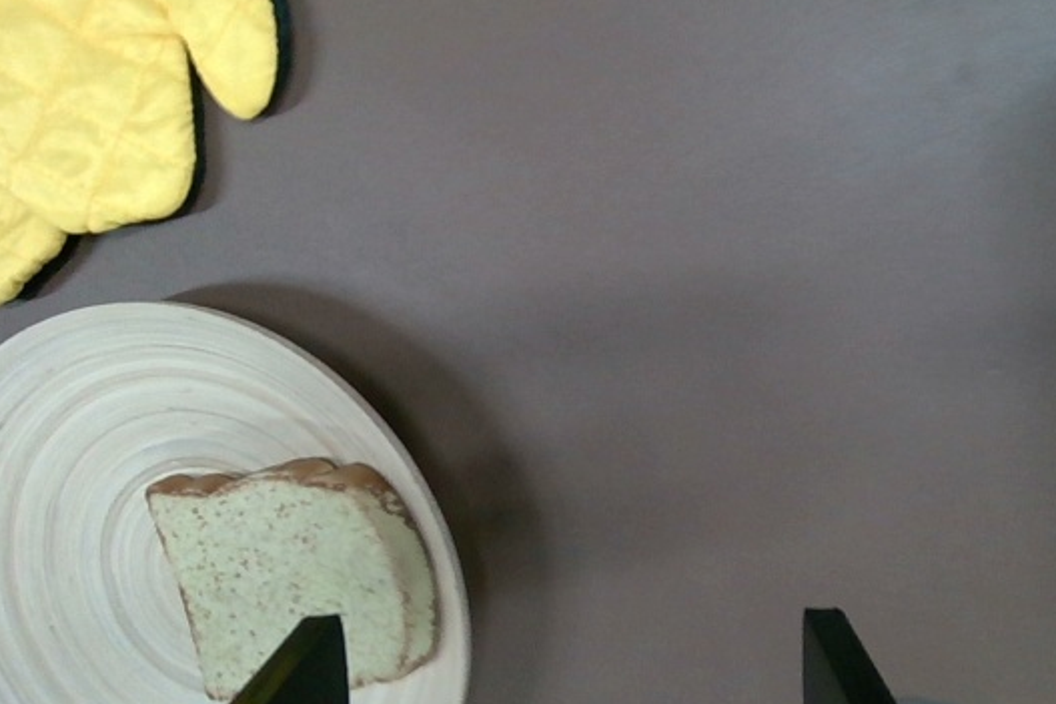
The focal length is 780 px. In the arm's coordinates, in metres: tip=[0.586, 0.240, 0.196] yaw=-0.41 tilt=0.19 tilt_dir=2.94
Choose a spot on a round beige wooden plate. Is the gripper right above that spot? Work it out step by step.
Round beige wooden plate: at (107, 400)
Spot straight below the gripper: (678, 403)
Offset right in the picture ~ -0.277 m
Offset up in the picture ~ 0.001 m
Picture right, in the arm's axes = (cos(yaw), sin(yaw)) = (cos(-0.41), sin(-0.41)) = (0.917, -0.399)
Picture up, in the arm's axes = (-sin(yaw), cos(yaw)) = (0.399, 0.917)
Move = offset right * picture right + offset up * picture up = -0.277 * (0.917, -0.399) + 0.001 * (0.399, 0.917) = (-0.254, 0.111) m
Target = tip + move = (0.586, 0.240) + (-0.254, 0.111) = (0.332, 0.351) m
Length of the move = sqrt((-0.254)**2 + 0.111**2) = 0.277 m
Lined up (within 0.02 m)? 0.277 >= 0.02, so no
